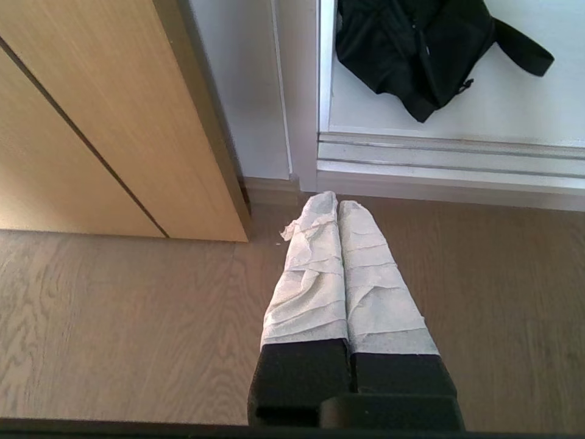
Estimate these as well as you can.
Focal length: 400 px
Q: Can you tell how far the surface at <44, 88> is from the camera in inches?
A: About 15.5 inches
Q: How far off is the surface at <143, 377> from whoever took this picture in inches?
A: About 25.7 inches
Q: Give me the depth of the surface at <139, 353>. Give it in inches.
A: About 26.4 inches
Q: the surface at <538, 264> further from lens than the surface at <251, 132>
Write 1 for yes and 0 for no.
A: 1
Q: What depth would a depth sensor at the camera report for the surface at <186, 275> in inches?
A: About 28.6 inches
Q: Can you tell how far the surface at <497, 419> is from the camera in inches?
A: About 23.7 inches
